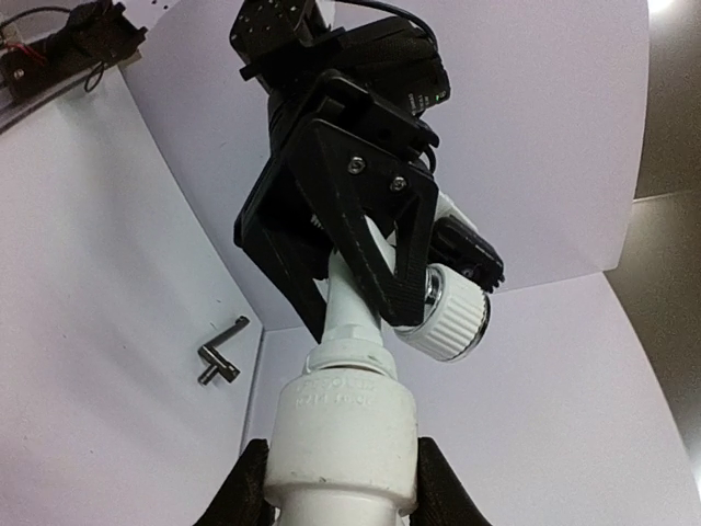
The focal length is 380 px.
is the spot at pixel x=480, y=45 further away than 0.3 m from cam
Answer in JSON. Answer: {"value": true}
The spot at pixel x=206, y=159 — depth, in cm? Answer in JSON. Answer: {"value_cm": 66.9}
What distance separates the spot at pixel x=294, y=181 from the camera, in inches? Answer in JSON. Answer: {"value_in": 6.0}
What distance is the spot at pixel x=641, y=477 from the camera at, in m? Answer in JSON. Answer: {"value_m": 0.473}
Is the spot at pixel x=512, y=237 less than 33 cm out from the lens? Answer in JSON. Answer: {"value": false}
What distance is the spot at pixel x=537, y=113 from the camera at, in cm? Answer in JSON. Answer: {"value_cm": 59.4}
